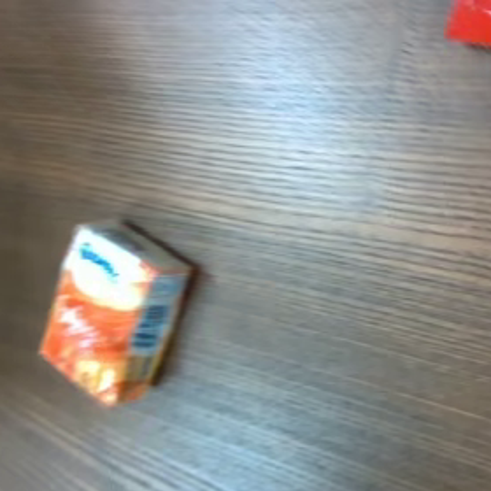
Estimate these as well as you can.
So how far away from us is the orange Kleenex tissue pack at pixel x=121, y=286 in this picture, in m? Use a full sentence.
The distance from the camera to the orange Kleenex tissue pack at pixel x=121, y=286 is 0.24 m.
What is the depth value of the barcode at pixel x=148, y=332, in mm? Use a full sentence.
From the viewpoint of this photo, the barcode at pixel x=148, y=332 is 253 mm away.
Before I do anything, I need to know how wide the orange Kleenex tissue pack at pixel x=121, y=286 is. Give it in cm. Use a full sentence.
Side to side, the width of the orange Kleenex tissue pack at pixel x=121, y=286 is about 5 cm.
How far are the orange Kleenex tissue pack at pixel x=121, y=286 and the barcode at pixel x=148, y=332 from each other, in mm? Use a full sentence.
The estimated distance from the barcode at pixel x=148, y=332 to the orange Kleenex tissue pack at pixel x=121, y=286 is 25 mm.
